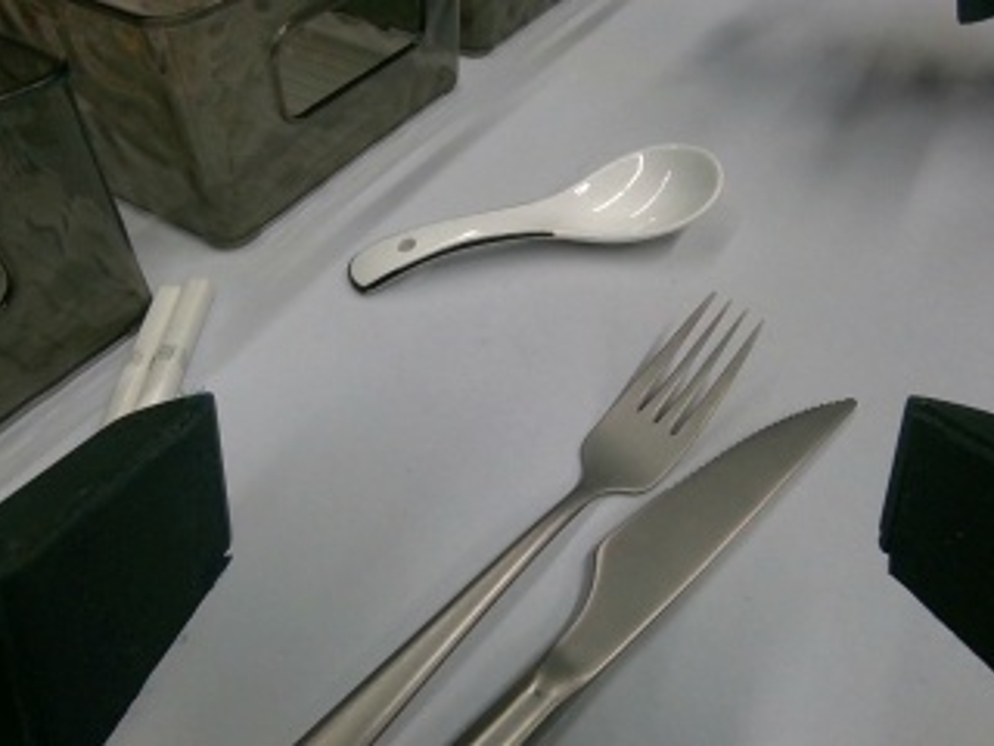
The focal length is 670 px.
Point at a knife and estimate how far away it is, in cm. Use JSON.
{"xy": [678, 533], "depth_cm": 16.7}
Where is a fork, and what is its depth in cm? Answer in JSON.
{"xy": [647, 430], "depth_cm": 18.8}
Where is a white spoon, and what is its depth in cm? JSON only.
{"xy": [638, 200], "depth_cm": 24.5}
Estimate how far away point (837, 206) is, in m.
0.27
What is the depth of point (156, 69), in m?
0.18
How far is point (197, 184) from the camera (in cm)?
20.9
